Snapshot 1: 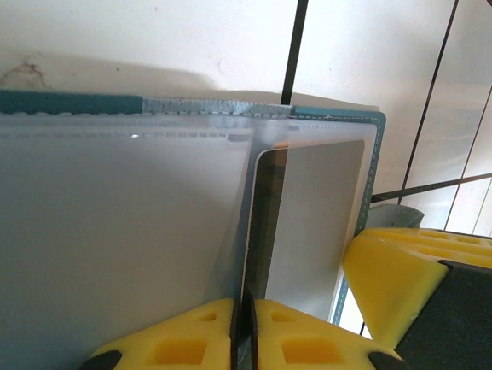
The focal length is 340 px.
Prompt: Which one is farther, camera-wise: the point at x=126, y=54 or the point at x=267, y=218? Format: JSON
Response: {"answer": "point at x=267, y=218"}

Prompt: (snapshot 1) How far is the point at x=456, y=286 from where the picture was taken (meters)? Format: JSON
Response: {"answer_m": 0.09}

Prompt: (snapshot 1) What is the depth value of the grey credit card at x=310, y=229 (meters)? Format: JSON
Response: {"answer_m": 0.10}

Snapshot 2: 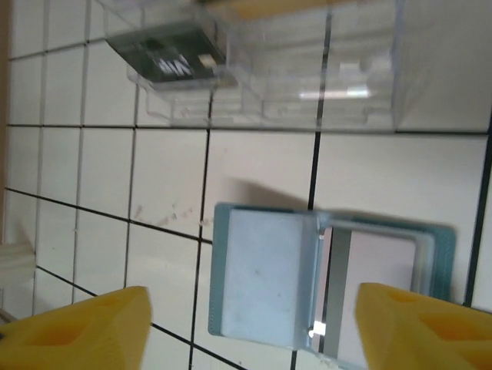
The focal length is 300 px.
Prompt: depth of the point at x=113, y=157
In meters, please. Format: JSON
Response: {"answer_m": 0.34}

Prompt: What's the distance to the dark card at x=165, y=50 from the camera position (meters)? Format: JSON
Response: {"answer_m": 0.21}

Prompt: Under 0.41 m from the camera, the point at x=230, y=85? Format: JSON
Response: {"answer": true}

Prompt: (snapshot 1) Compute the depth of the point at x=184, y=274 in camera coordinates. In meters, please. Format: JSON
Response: {"answer_m": 0.07}

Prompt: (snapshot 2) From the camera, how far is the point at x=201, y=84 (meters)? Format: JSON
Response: {"answer_m": 0.23}

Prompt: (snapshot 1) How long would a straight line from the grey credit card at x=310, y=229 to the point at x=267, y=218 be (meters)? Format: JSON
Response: {"answer_m": 0.02}

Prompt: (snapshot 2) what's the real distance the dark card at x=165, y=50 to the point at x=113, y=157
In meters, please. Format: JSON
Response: {"answer_m": 0.17}

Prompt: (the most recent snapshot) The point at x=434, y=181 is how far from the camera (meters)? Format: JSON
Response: {"answer_m": 0.18}

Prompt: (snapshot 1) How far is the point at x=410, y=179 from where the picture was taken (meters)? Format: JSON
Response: {"answer_m": 0.17}

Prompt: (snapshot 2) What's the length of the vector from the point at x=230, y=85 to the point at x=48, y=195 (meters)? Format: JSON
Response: {"answer_m": 0.33}

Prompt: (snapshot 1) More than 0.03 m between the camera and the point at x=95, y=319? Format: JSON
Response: {"answer": true}

